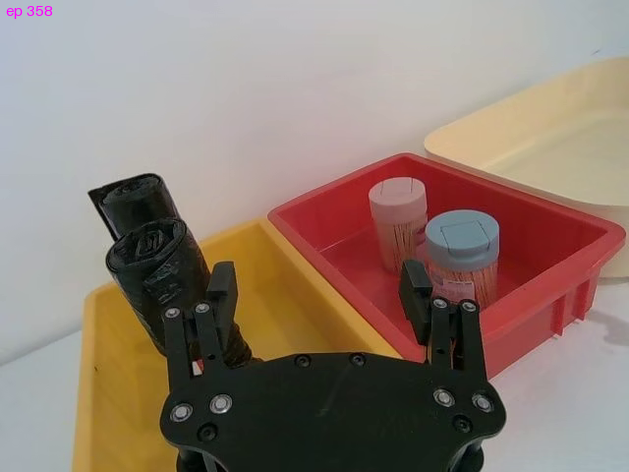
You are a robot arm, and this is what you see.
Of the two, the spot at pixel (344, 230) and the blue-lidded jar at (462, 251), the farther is the spot at pixel (344, 230).
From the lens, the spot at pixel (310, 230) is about 42.5 cm away.
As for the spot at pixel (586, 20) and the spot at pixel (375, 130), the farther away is the spot at pixel (586, 20).
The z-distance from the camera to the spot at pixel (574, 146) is 55.7 cm.
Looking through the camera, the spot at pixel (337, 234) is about 44.2 cm away.
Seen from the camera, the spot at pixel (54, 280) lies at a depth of 37.7 cm.
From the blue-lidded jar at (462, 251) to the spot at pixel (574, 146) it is 41.4 cm.
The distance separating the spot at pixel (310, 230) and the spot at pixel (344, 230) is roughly 4.4 cm.
